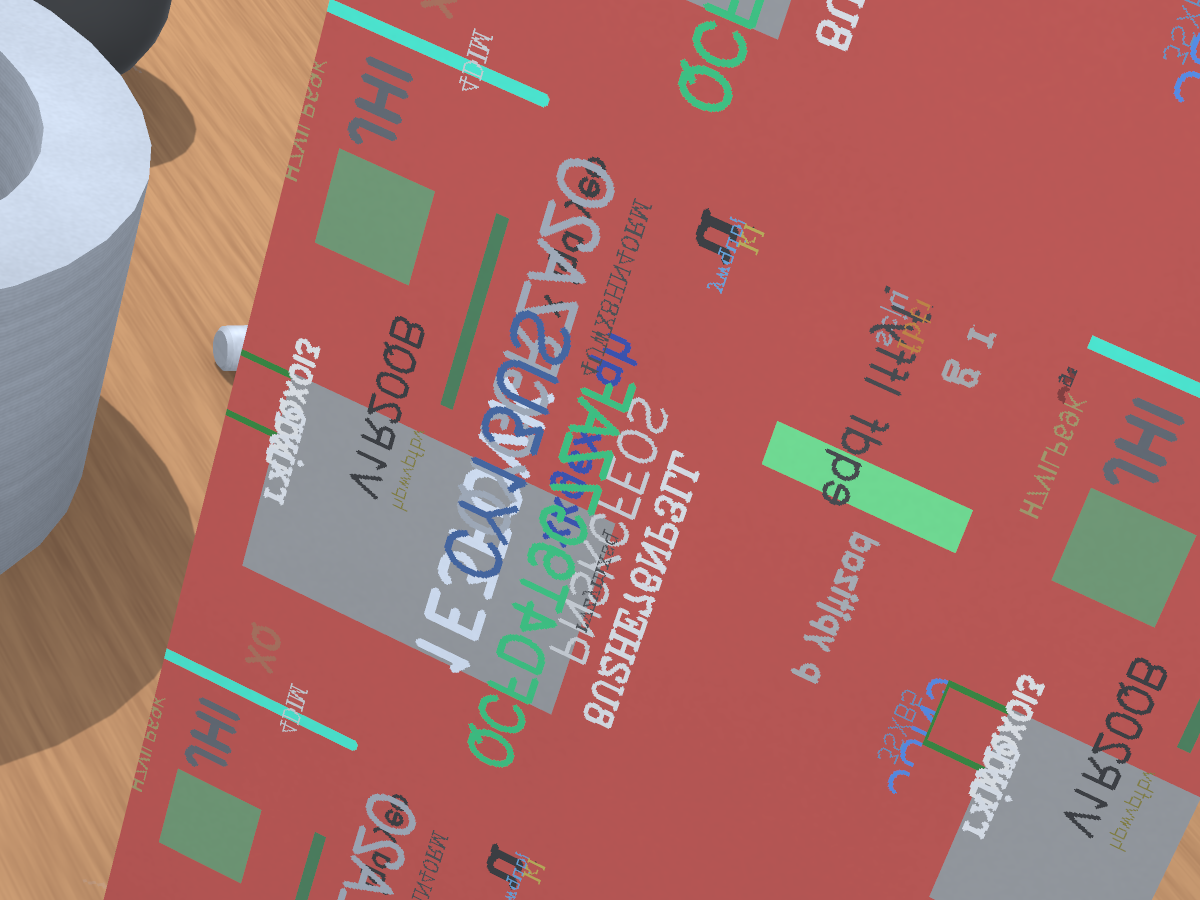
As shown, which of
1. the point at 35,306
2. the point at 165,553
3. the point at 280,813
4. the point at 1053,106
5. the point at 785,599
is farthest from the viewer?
the point at 165,553

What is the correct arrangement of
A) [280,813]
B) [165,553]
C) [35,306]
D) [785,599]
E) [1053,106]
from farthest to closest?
[165,553] → [35,306] → [280,813] → [785,599] → [1053,106]

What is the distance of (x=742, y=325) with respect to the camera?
27.2 cm

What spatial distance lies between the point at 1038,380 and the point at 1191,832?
0.649ft

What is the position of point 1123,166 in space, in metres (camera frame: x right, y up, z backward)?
(0.041, 0.022, -0.253)

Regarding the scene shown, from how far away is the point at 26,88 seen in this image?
43.3cm

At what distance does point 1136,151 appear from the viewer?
252 mm

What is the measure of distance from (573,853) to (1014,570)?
0.055m

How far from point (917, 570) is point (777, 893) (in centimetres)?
3.8

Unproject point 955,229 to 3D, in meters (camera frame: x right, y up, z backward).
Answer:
(0.029, 0.018, -0.261)

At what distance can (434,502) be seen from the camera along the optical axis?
29.1cm

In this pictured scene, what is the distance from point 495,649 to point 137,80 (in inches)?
10.63

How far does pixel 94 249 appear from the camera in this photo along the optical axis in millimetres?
403

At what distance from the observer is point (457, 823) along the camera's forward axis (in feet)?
1.004

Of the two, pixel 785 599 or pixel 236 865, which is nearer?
pixel 785 599

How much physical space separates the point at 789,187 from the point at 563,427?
0.032m

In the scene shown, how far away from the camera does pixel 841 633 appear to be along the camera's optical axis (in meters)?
0.281

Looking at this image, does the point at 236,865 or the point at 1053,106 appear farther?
the point at 236,865

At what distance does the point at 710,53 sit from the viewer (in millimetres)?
262

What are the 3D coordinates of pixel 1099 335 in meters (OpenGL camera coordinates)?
(0.040, 0.009, -0.260)

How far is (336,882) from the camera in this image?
315 mm
